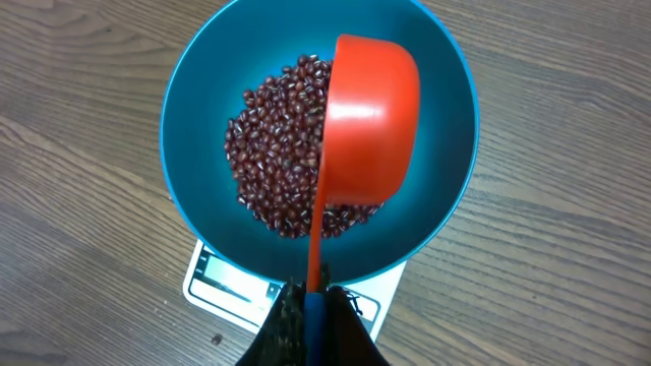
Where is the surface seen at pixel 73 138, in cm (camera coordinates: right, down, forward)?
(-22.9, -3.9, 30.0)

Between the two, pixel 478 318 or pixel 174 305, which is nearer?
pixel 478 318

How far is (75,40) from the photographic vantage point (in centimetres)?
31.0

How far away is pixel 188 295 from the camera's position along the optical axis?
0.258 m

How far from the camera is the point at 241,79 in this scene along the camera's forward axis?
22.4cm

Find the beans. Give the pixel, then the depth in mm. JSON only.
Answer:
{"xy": [276, 153], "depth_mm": 217}

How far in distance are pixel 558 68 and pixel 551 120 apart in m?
0.042

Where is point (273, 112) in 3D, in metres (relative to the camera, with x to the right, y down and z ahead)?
(-0.034, -0.047, 0.225)

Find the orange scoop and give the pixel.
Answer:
[370,112]

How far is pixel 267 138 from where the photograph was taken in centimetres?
22.0

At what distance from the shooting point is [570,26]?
25.9 centimetres

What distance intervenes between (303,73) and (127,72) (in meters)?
0.182

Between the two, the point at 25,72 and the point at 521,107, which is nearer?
the point at 521,107

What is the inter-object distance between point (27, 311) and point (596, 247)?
0.468m

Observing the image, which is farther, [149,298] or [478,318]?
[149,298]

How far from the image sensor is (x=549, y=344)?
0.238 meters

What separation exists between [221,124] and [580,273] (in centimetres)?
28.0

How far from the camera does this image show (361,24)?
20.0 centimetres

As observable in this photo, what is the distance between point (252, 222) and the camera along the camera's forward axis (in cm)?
20.9

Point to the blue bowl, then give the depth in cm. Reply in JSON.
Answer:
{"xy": [193, 122], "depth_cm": 20.1}
